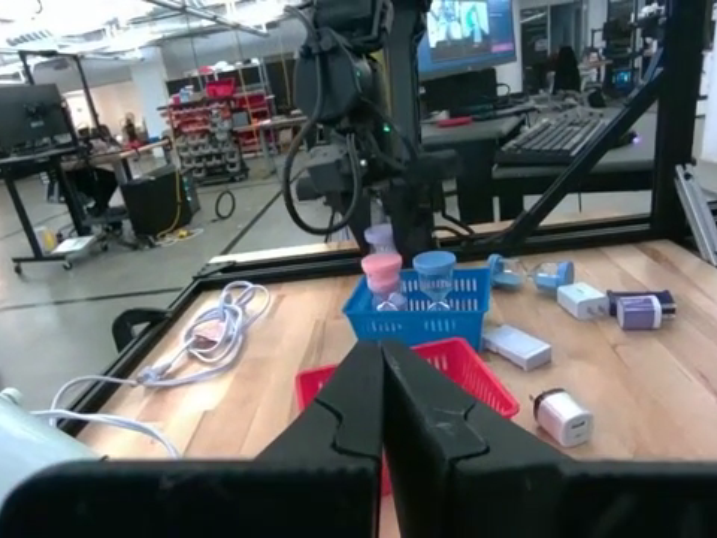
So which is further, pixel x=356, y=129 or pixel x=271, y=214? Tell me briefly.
My answer is pixel x=271, y=214.
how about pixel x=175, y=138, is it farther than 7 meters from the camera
Nope
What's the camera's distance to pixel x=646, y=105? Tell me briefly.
I'd estimate 0.66 meters.
